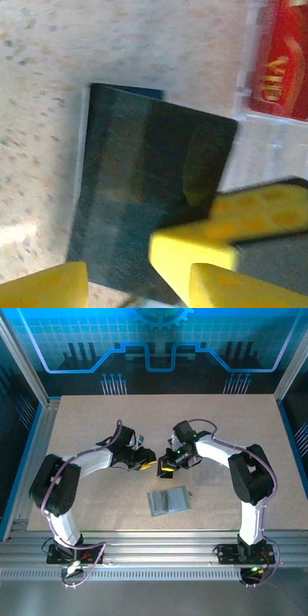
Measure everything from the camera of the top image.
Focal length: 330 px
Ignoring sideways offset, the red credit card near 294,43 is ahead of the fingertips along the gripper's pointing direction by 6.1 inches.
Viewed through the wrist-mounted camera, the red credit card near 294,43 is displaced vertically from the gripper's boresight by 1.7 inches up.
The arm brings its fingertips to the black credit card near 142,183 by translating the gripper 0.1 inches right, 0.1 inches up and 1.8 inches forward.
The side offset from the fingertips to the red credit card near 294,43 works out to 3.9 inches right.
